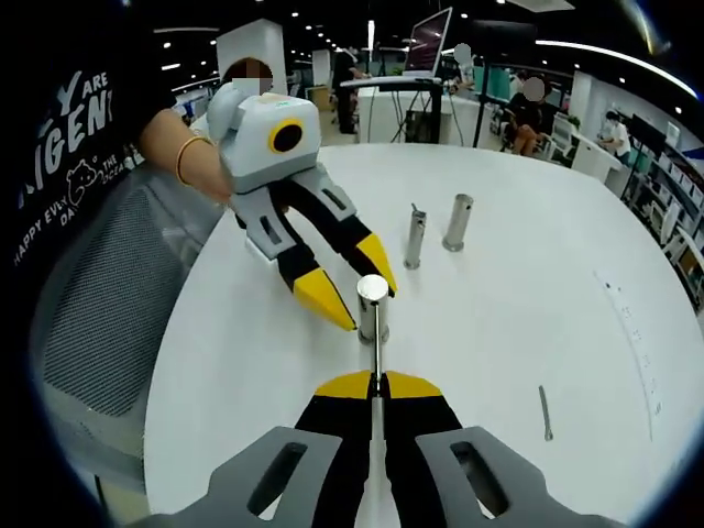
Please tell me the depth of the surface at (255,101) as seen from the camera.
4.5 inches
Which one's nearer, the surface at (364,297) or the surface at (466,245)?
The surface at (364,297)
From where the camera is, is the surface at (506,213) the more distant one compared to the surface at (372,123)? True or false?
False
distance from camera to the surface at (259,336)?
7.4 inches
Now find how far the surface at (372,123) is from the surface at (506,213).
71.8 inches
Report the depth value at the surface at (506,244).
10.3 inches
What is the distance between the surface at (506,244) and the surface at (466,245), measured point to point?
2.4 inches
